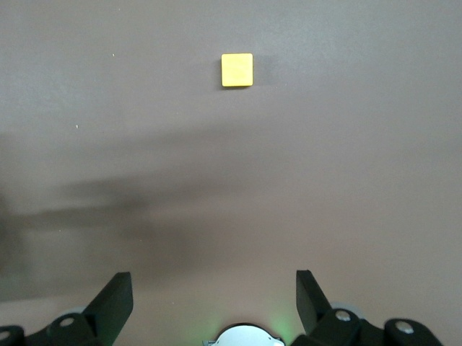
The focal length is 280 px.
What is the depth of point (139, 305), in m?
0.660
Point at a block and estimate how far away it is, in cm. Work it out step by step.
Location: (237, 70)
Edge pixels: (237, 53), (237, 87)
Size in the image = 87 − 53 = 34 px
Physical size ≈ 5.2 cm
Depth = focal length × physical size / size in the image = 280 × 5.2 / 34 = 42.8 cm
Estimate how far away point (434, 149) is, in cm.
52.6
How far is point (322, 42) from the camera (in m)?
0.477
